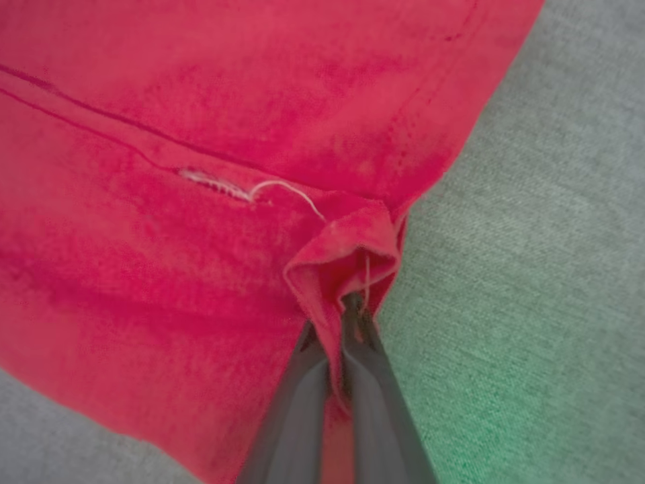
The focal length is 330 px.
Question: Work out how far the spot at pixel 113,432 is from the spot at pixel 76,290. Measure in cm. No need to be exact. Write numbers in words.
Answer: five centimetres

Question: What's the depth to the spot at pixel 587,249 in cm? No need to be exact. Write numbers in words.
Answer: nine centimetres

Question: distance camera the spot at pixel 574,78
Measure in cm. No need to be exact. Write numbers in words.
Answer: nine centimetres

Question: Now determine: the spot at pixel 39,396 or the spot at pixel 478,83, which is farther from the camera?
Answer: the spot at pixel 39,396

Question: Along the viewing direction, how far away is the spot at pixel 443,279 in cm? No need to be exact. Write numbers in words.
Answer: nine centimetres

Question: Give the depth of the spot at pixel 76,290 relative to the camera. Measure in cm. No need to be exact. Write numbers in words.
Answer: ten centimetres

